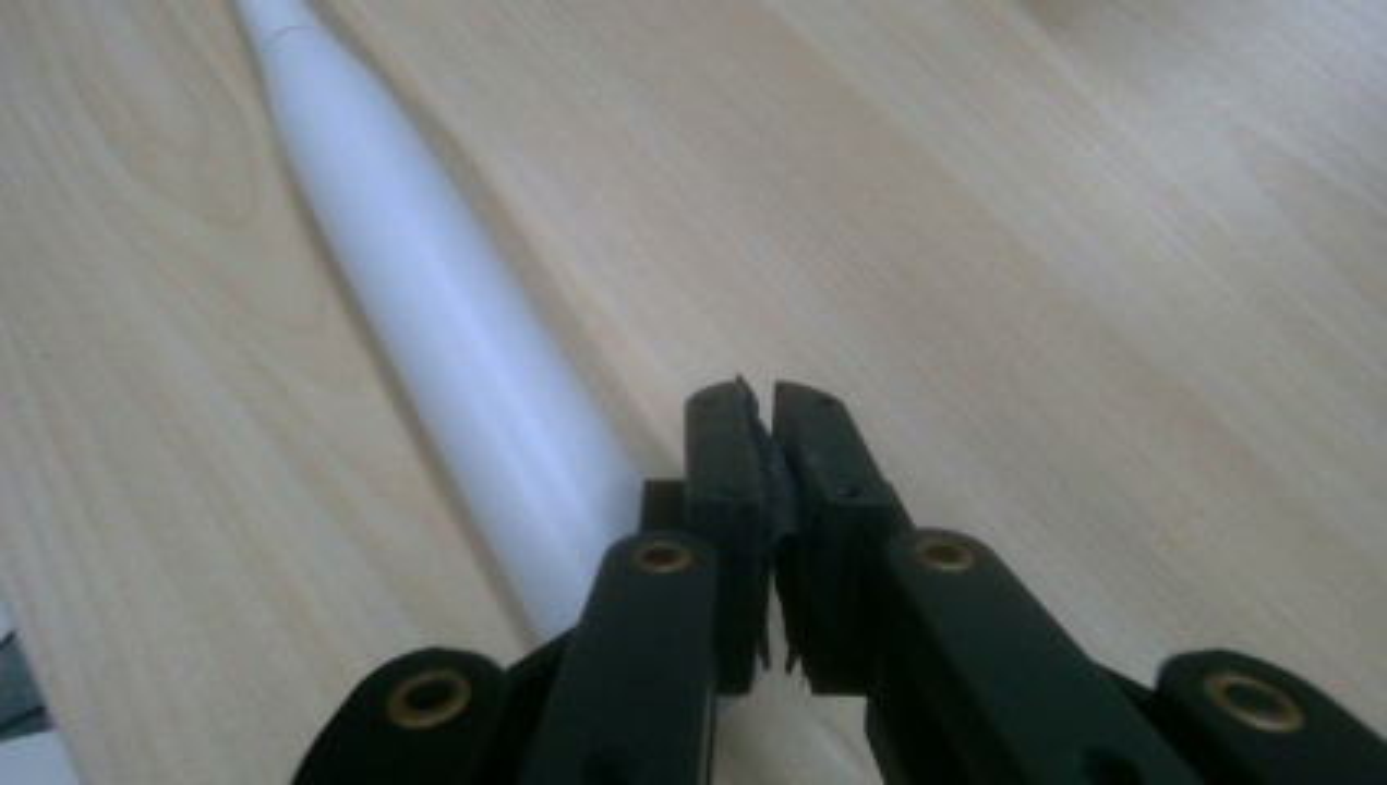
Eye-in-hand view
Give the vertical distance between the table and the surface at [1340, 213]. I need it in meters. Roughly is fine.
0.00 m
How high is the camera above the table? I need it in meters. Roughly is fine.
0.13 m
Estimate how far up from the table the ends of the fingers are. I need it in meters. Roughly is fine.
0.02 m
